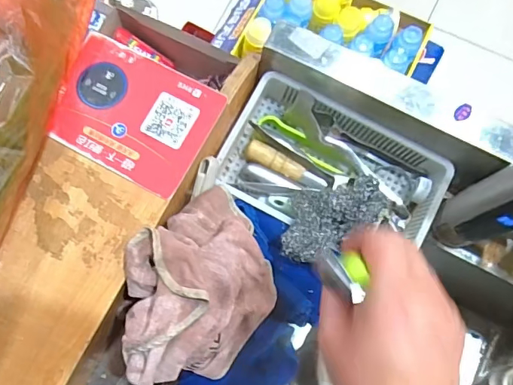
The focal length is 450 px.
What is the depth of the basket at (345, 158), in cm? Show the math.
Edges: (236, 122), (431, 224)
Real size ≈ 24.9 cm
Size in the image = √((431 - 236)² + (224 - 122)²) = 220 px
Distance from the camera = focal length × real size / size in the image = 450 × 24.9 / 220 = 50.9 cm
